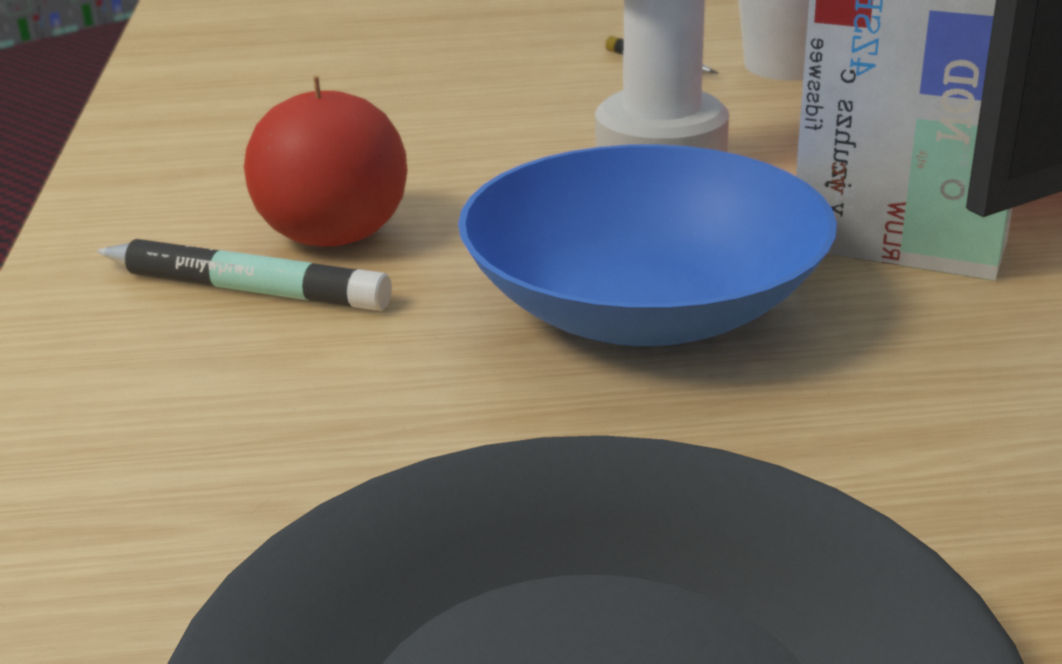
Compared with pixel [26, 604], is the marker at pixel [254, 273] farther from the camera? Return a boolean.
True
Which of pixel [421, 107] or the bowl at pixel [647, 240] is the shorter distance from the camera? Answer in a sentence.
Checking pixel [421, 107] against the bowl at pixel [647, 240], the one with less depth is the bowl at pixel [647, 240].
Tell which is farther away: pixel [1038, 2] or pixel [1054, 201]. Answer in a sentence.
Seen from the camera, of pixel [1038, 2] and pixel [1054, 201] the further one is pixel [1054, 201].
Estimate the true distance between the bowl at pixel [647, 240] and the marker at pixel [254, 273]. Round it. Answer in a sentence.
The segment joining the bowl at pixel [647, 240] and the marker at pixel [254, 273] has a length of 18 cm.
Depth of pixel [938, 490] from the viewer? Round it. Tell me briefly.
The distance from the camera to pixel [938, 490] is 47 cm.
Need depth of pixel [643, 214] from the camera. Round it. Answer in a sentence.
Seen from the camera, pixel [643, 214] lies at a depth of 63 cm.
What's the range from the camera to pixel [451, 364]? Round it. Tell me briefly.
Measured from the camera, pixel [451, 364] is 55 cm away.
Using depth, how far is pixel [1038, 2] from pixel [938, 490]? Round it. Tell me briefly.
From pixel [1038, 2] to pixel [938, 490] it is 17 cm.
